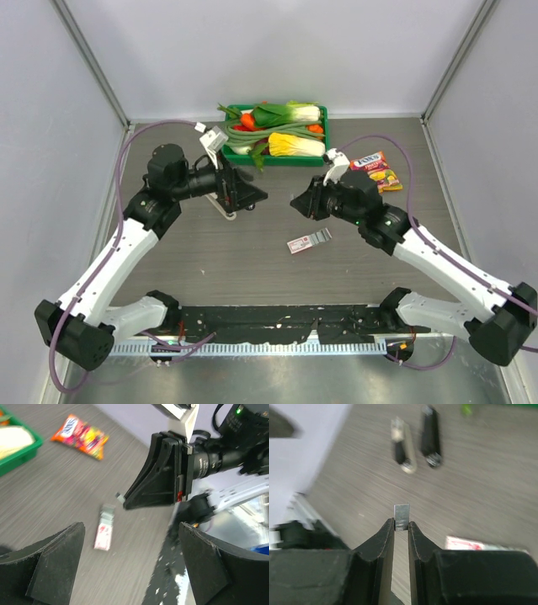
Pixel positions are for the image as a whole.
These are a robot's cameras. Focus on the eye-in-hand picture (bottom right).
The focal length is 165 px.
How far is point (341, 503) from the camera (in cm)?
54.0
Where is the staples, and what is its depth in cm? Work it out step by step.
Location: (402, 516)
Edge pixels: (402, 504), (402, 530)
Size in the image = 530 - 504 = 26 px
True size ≈ 2.2 cm
Distance from the camera = focal length × true size / size in the image = 165 × 2.2 / 26 = 14.0 cm
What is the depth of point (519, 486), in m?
0.297
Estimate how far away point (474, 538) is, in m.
0.319
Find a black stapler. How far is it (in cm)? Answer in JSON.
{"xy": [430, 439], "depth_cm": 34.4}
